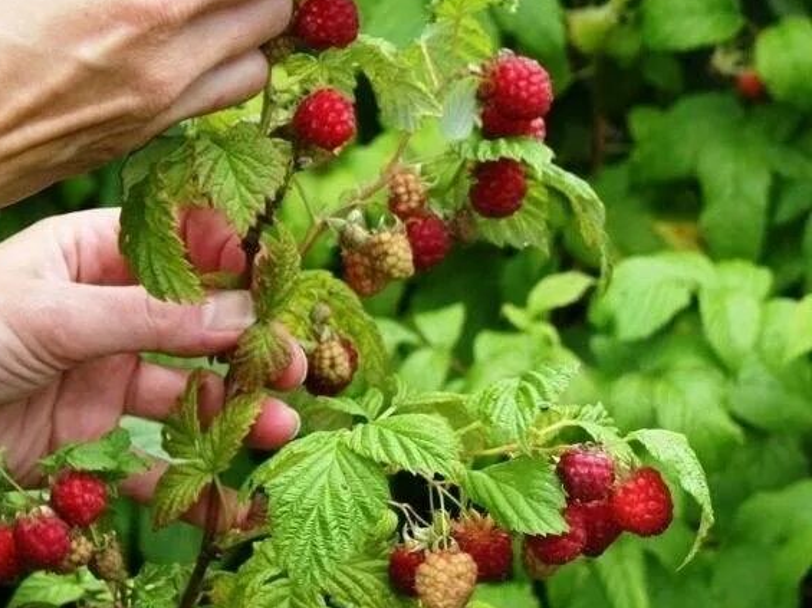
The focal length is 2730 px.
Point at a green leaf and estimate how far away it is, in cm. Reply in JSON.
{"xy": [321, 503], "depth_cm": 74.6}
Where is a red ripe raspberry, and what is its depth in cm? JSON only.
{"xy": [643, 503], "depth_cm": 78.1}
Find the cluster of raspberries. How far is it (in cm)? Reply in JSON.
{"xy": [493, 558], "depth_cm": 77.9}
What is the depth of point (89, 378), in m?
0.959
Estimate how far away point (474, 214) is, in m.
0.840
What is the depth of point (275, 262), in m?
0.818
